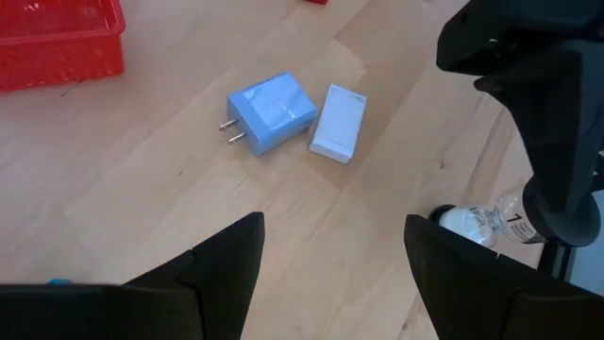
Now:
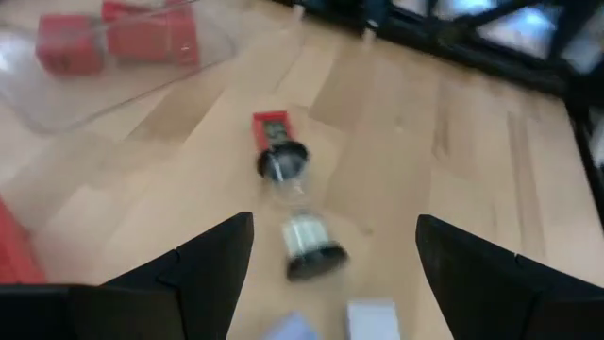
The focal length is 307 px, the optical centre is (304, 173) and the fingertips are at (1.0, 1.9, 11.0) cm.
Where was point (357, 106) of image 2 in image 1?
out of view
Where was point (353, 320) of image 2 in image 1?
[328, 98]
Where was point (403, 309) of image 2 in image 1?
[370, 117]
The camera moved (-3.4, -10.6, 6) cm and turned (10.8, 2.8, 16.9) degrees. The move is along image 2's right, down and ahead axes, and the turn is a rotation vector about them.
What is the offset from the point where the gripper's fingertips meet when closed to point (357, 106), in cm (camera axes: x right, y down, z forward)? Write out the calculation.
Same point in image 1: out of view, so can't triangulate
Depth by eye ≈ 35.4 cm
Right of the camera = (x − centre x) × depth / focal length = (357 − 304) × 35.4 / 307 = 6.1 cm
Down from the camera = (y − centre y) × depth / focal length = (106 − 173) × 35.4 / 307 = -7.7 cm
From the fingertips = (right, down, depth) − fingertips = (6.1, -7.7, 35.4) − (1.0, 1.9, 11.0) = (5.1, -9.6, 24.4) cm
Between the fingers? no
